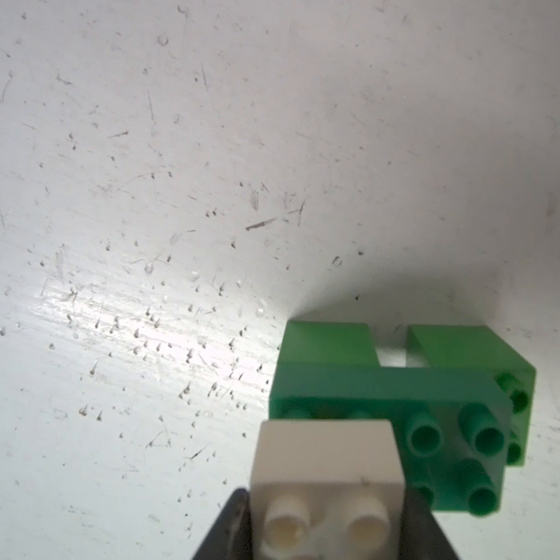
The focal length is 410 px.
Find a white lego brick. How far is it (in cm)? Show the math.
Pixel: (325, 474)
Opposite edges: (251, 515), (399, 515)
Apparent span = 399 - 251 = 148 px
Physical span ~ 2.9 cm
Depth = focal length * physical span / apparent span = 410 * 2.9 / 148 = 8.0 cm
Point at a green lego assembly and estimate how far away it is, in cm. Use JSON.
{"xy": [448, 406], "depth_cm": 11.0}
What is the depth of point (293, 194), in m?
0.151
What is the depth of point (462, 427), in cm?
10.9
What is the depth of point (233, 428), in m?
0.170
